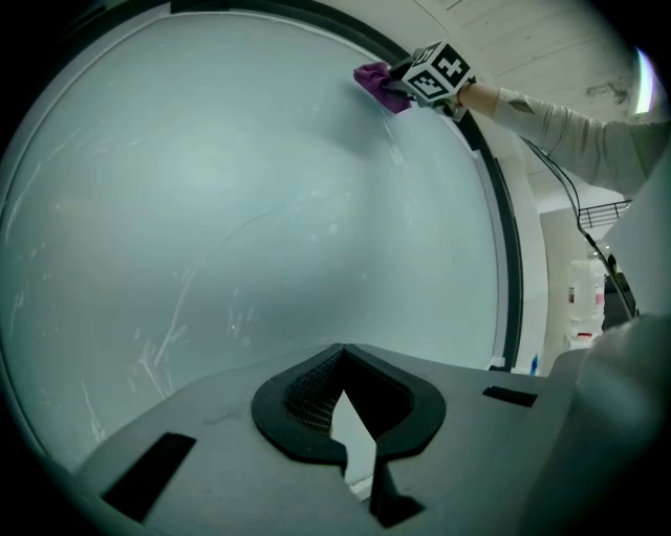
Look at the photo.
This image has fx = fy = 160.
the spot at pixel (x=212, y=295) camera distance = 11.5 cm.
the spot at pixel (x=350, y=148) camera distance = 19.9 cm.
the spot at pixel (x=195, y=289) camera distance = 10.9 cm.
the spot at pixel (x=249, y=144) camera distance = 13.4 cm.
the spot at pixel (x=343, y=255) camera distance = 17.9 cm.
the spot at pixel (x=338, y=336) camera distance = 16.8 cm.
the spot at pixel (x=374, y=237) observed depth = 20.4 cm.
